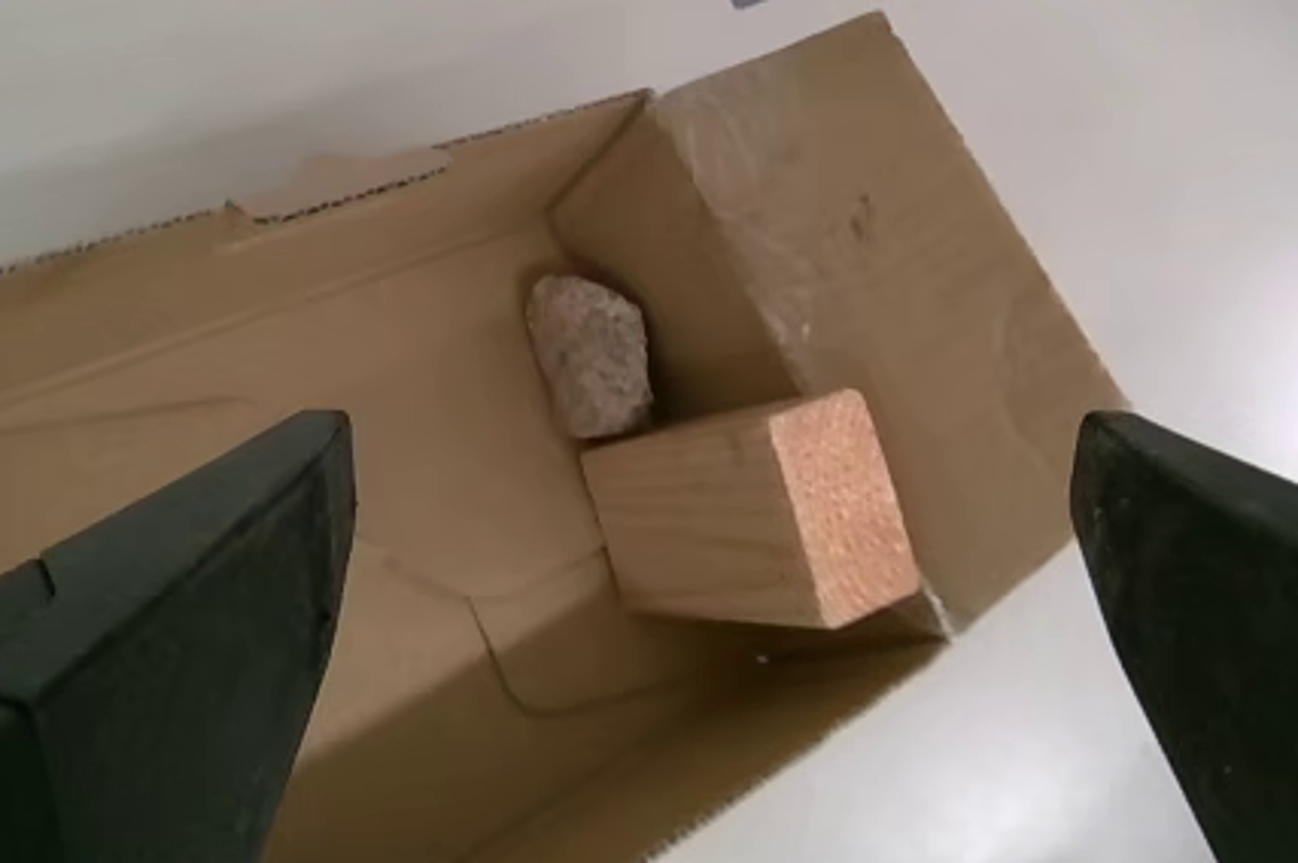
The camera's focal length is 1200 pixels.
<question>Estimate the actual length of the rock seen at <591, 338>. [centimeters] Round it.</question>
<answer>close to 6 centimeters</answer>
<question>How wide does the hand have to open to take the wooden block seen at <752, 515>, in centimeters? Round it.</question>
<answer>The wooden block seen at <752, 515>: about 6 centimeters.</answer>
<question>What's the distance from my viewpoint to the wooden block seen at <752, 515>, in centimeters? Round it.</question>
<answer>It's 34 centimeters away.</answer>
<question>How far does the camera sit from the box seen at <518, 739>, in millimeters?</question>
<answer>Around 401 millimeters.</answer>
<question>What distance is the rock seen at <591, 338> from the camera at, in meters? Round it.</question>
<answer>0.43 meters or so.</answer>
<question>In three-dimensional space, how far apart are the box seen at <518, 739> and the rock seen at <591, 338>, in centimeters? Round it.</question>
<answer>Approximately 14 centimeters.</answer>
